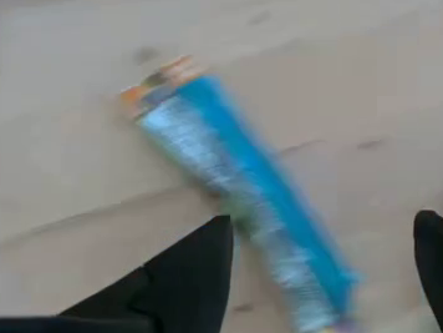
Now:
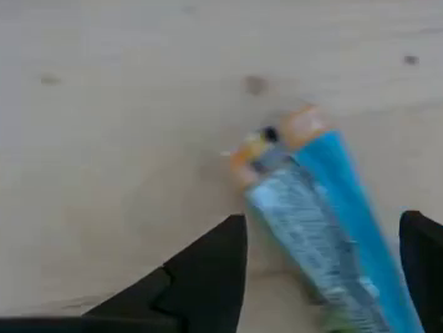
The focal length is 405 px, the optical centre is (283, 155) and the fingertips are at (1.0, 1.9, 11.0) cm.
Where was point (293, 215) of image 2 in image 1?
[176, 130]
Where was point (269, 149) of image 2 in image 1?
[156, 88]
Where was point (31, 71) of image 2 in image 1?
out of view
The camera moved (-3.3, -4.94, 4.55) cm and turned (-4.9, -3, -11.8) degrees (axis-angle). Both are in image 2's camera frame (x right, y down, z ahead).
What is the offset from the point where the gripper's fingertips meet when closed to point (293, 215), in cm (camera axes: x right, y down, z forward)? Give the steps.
In image 1: (176, 130)
Lens distortion: small
With the camera's turn undone = (176, 130) rotated by (4.9, 3, 11.8) degrees = (208, 76)
Shift in y = 76 - 215 = -139 px
Pixels from centre = 76 - 155 = -79 px
Depth = (focal length * move down - pixels from centre * move ahead) / shift = (405 * (-4.94) - (-79) * 4.55) / (-139) = (-2000.7 - (-359.45)) / (-139) = -1641.25 / (-139) = 11.8 cm
Right of the camera = (x - centre x) * depth / focal length = (293 - 283) * 11.8 / 405 = 0.3 cm
Down from the camera = (y - centre y) * depth / focal length = (215 - 155) * 11.8 / 405 = 1.7 cm
From the fingertips = (right, down, depth) - fingertips = (0.3, 1.7, 11.8) - (1.0, 1.9, 11.0) = (-0.7, -0.2, 0.8) cm
Would the fingertips close on that exact spot? maybe
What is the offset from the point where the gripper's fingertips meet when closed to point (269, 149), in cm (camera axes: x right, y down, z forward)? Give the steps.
In image 1: (156, 88)
Lens distortion: small
With the camera's turn undone = (156, 88) rotated by (4.9, 3, 11.8) degrees = (196, 30)
Shift in y = 30 - 149 = -119 px
Pixels from centre = 30 - 155 = -125 px
Depth = (focal length * move down - pixels from centre * move ahead) / shift = (405 * (-4.94) - (-125) * 4.55) / (-119) = (-2000.7 - (-568.75)) / (-119) = -1431.95 / (-119) = 12.0 cm
Right of the camera = (x - centre x) * depth / focal length = (269 - 283) * 12.0 / 405 = -0.4 cm
Down from the camera = (y - centre y) * depth / focal length = (149 - 155) * 12.0 / 405 = -0.2 cm
From the fingertips = (right, down, depth) - fingertips = (-0.4, -0.2, 12.0) - (1.0, 1.9, 11.0) = (-1.4, -2.1, 1.0) cm
Would the fingertips close on that exact spot? no
